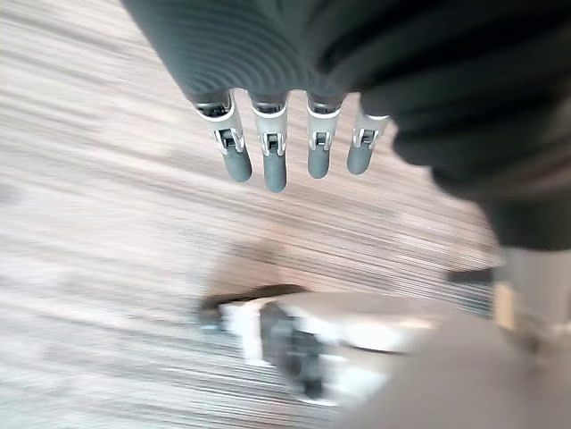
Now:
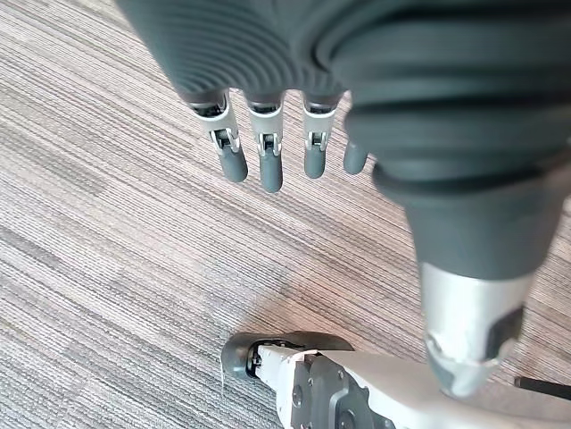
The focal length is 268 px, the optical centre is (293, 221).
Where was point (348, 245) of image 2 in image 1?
[288, 197]
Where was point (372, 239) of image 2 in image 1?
[309, 186]
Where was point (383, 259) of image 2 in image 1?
[321, 203]
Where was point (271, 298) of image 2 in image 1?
[228, 261]
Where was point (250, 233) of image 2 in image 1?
[193, 207]
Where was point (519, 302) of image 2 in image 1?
moved
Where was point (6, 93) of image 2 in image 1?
out of view
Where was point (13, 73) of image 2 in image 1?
out of view
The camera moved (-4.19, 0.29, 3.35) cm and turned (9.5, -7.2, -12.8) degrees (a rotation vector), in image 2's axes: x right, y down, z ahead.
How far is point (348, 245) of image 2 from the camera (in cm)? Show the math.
Same point in image 1: (288, 197)
Lens distortion: small
Without the rotation = (288, 197) rotated by (-9.5, 7.2, 12.8) degrees = (322, 244)
Disparity in x = 322 − 348 = -26 px
Pixels from centre = 322 − 293 = 29 px
Depth = (focal length × move right − pixels from centre × move ahead) ÷ disparity = (268 × (-4.19) − 29 × 3.35) ÷ (-26) = (-1122.92 − 97.15) ÷ (-26) = -1220.07 ÷ (-26) = 46.9 cm
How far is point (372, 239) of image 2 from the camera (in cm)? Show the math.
Same point in image 1: (309, 186)
Lens distortion: small
Without the rotation = (309, 186) rotated by (-9.5, 7.2, 12.8) degrees = (345, 238)
Disparity in x = 345 − 372 = -27 px
Pixels from centre = 345 − 293 = 52 px
Depth = (focal length × move right − pixels from centre × move ahead) ÷ disparity = (268 × (-4.19) − 52 × 3.35) ÷ (-27) = (-1122.92 − 174.2) ÷ (-27) = -1297.12 ÷ (-27) = 48.0 cm
